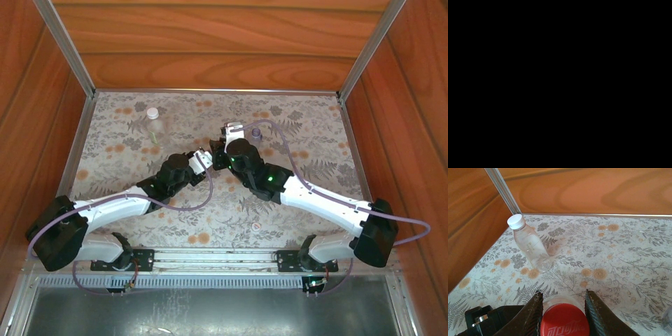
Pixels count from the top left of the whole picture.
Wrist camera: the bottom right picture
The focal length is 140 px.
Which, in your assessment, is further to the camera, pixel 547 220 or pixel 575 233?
pixel 547 220

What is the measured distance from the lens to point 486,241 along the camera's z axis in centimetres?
67.6

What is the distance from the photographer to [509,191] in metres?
0.718

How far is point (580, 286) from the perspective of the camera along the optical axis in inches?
15.10

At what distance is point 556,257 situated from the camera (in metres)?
0.481

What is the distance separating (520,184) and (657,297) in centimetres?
69.6

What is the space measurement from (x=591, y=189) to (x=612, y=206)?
0.106 meters

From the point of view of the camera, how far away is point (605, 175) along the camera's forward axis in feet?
1.575

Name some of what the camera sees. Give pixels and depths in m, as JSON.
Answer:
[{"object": "red cap", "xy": [564, 326], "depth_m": 0.080}, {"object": "table", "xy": [623, 256], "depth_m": 0.411}, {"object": "plain bottle", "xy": [531, 246], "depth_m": 0.368}, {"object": "white cap", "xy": [515, 221], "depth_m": 0.314}]

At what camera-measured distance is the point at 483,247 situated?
66.9cm

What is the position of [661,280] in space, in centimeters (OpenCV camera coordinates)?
(25.1, 6.7, 33.6)

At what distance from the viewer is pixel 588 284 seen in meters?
0.381

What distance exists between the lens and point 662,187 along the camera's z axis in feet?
1.442

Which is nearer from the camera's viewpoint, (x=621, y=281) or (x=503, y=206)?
(x=621, y=281)

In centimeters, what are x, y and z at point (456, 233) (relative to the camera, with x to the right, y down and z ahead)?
(-43.0, -8.3, 55.8)

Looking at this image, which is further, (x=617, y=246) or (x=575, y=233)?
(x=575, y=233)

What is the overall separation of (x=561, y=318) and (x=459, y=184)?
0.694m

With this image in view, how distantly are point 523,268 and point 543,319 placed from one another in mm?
425
